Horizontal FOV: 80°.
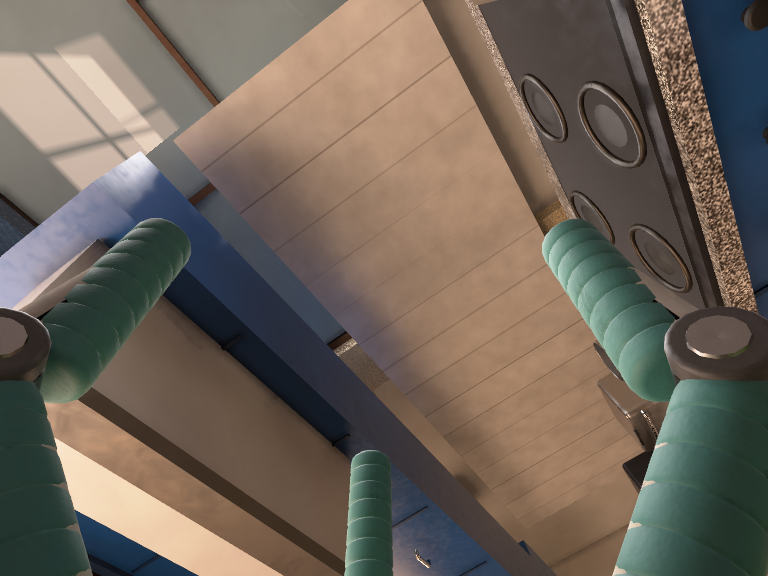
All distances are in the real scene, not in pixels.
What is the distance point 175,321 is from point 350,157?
0.893 m

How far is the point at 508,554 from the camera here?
91.18 inches

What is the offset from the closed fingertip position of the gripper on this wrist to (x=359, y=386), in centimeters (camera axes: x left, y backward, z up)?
(9.5, -171.2, -38.7)

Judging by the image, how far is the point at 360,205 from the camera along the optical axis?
71.43 inches

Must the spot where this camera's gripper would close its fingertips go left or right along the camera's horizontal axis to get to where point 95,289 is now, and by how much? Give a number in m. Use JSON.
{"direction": "left", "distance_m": 0.048}

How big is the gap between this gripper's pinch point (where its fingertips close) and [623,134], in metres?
0.923

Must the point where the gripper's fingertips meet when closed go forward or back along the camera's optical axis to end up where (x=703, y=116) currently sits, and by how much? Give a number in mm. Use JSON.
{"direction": "forward", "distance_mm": 615}

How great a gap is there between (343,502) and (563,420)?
5.491ft

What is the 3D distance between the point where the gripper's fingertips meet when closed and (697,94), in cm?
84.4

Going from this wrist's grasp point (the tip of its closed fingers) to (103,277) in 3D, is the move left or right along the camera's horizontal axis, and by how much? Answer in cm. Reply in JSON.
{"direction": "left", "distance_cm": 4.8}

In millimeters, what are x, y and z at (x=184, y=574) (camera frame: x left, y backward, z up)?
(764, -1743, -1098)

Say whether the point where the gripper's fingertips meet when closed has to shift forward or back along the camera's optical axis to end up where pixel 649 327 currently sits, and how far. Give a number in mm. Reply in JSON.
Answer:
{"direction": "back", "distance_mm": 54}

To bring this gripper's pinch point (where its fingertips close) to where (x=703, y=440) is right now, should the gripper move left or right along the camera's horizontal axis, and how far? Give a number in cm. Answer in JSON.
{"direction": "right", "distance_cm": 4.5}

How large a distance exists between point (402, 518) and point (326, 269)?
104.8 centimetres

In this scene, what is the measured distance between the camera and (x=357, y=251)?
6.247 ft

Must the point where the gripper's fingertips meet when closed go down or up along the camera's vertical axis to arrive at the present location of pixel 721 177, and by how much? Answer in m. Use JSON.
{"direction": "up", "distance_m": 0.207}

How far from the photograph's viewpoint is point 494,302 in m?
2.140

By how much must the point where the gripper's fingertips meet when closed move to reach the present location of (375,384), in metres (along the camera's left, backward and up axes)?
(0.040, -2.264, -0.496)

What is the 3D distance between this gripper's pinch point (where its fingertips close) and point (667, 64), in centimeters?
79.8

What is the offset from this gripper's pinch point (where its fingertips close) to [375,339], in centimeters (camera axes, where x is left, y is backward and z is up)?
(3.5, -199.6, -22.8)
